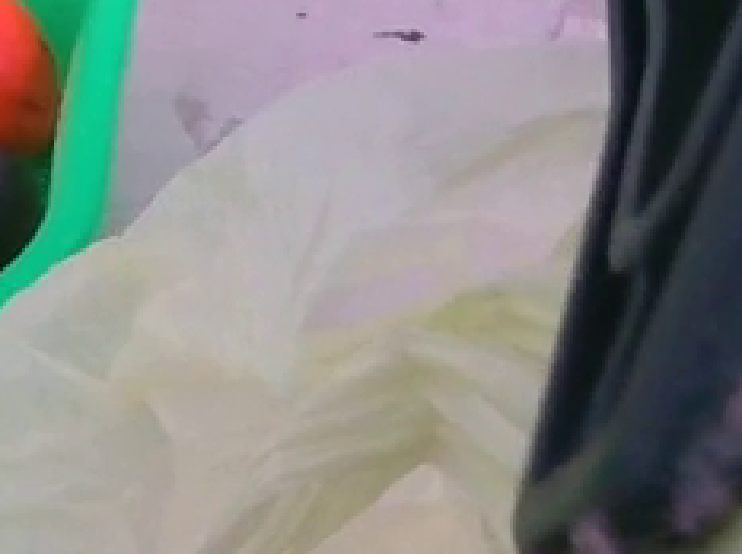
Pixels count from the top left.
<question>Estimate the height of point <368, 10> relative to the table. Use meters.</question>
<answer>About 0.000 m</answer>
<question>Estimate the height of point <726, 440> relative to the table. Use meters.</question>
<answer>About 0.275 m</answer>
